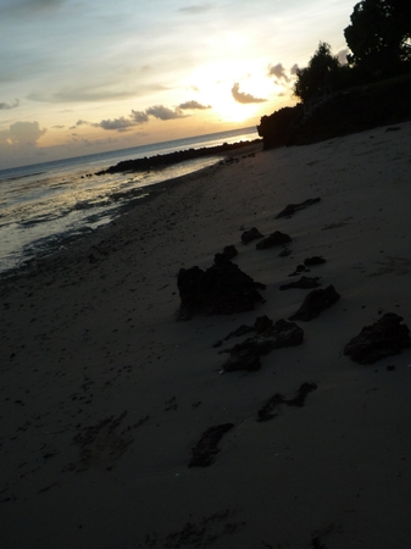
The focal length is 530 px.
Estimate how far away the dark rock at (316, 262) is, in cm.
545.1
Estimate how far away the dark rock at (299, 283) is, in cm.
503.0
